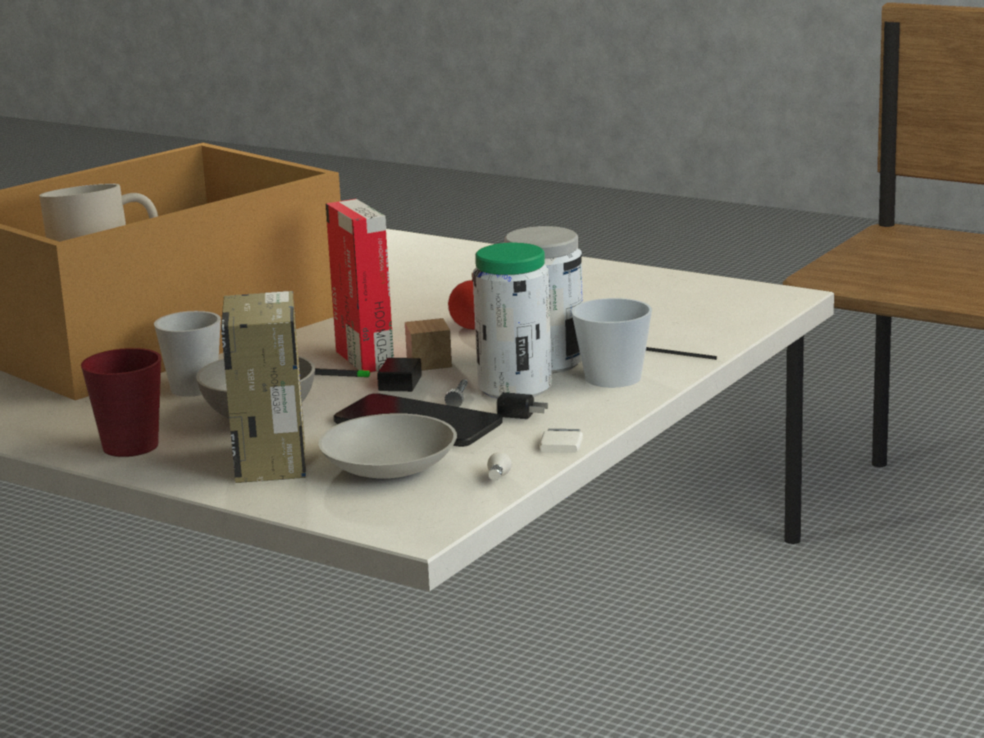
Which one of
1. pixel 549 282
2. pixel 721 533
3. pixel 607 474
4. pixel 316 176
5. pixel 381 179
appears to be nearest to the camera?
pixel 549 282

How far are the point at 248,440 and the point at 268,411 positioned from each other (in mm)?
34

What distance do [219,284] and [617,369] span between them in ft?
1.525

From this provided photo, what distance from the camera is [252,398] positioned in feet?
5.812

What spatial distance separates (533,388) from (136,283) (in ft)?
1.456

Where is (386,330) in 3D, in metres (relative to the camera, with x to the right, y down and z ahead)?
(-0.113, -0.041, 2.067)

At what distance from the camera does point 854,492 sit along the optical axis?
3.448m

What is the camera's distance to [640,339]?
198.4 centimetres

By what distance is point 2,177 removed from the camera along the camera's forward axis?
599.9 centimetres

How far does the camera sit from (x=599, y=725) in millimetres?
2718

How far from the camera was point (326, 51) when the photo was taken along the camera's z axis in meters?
5.993

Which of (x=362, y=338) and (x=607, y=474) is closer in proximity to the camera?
(x=362, y=338)

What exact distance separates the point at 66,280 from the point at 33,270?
5.3 centimetres

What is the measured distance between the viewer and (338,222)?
2056 millimetres

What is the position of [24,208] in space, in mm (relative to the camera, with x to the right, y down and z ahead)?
(-541, -185, 2223)

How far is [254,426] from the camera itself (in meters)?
1.781

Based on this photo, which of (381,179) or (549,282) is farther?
(381,179)
